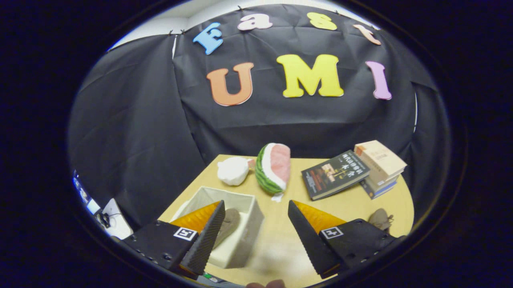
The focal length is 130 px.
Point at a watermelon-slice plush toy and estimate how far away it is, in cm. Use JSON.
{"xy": [273, 159], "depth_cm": 50.7}
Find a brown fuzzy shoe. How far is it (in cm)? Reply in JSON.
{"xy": [232, 217], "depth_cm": 35.6}
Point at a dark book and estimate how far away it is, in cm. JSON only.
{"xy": [328, 177], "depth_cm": 44.2}
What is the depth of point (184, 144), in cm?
90.4
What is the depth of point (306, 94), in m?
0.635
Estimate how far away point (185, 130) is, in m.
0.903
